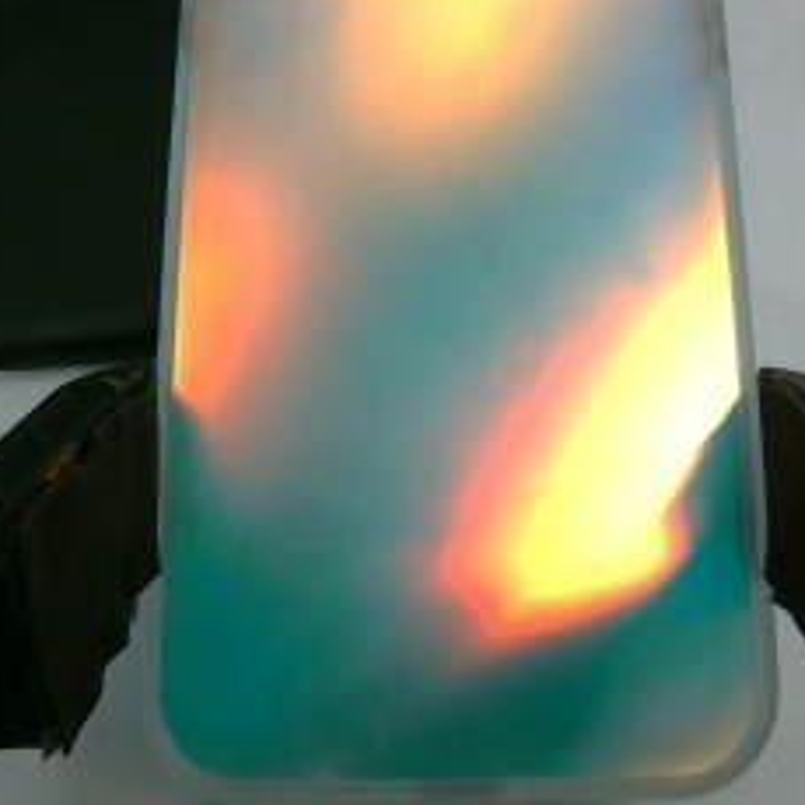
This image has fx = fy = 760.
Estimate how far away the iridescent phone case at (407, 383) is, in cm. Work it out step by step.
Real size ≈ 6.7 cm
Edges: (162, 383), (747, 383)
Apparent size = 747 - 162 = 585 px
Distance from the camera = focal length * real size / apparent size = 760 * 6.7 / 585 = 8.7 cm
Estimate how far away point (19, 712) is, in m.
0.063
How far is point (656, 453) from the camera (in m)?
0.084
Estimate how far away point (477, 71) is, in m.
0.094
